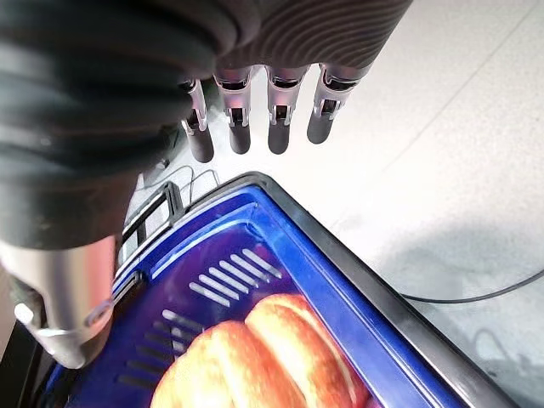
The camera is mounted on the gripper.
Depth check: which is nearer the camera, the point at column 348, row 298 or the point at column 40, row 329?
The point at column 40, row 329
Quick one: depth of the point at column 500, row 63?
~52.1 cm
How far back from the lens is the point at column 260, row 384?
~18.7 cm
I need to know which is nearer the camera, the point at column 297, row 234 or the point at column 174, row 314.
The point at column 297, row 234
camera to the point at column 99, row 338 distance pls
~7.6 cm
